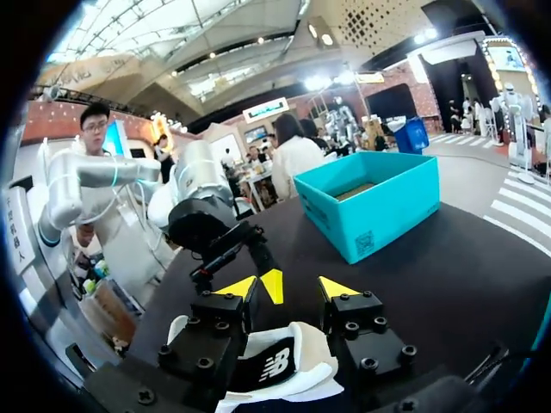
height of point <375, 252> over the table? It's 0 millimeters up.
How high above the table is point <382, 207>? It's 95 millimeters up.
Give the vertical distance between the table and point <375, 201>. It's 114 millimeters up.
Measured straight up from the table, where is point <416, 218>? Its height is 21 millimeters.
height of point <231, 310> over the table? Its height is 207 millimeters.
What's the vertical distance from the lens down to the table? It's 262 millimeters up.
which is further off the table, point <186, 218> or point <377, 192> Point <186, 218> is higher.
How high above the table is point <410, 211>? Its height is 49 millimeters.
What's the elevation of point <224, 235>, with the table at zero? It's 183 millimeters up.
